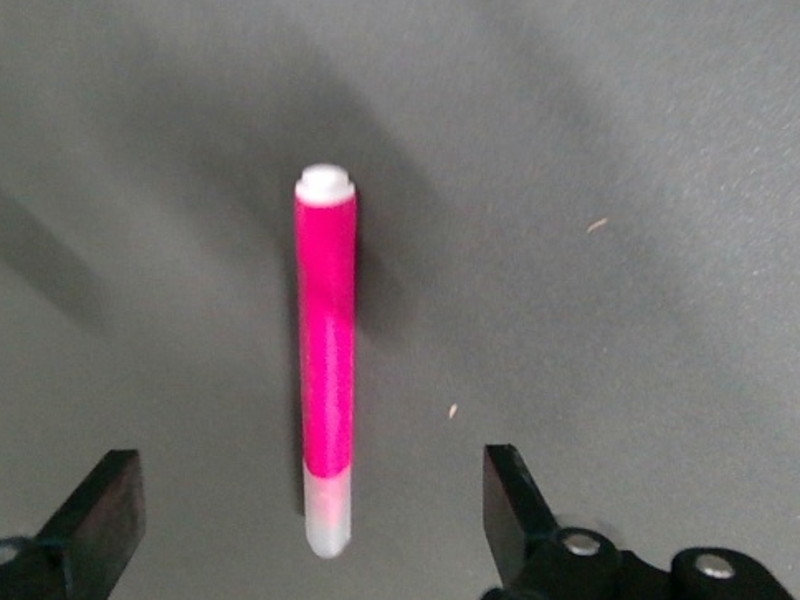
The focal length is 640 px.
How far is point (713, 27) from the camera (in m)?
0.146
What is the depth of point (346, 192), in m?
0.165
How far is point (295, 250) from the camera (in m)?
0.181
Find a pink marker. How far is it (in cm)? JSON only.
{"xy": [326, 204], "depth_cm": 16.1}
